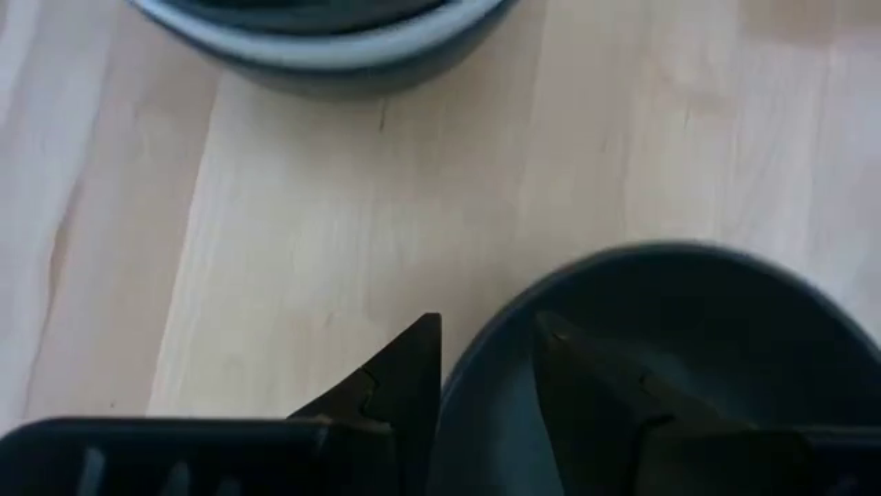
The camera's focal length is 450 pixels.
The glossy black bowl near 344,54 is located 81 mm from the end effector's fingertips.
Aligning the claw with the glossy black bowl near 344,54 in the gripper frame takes 37 mm to the left and 64 mm up.
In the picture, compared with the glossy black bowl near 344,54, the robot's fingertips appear lower.
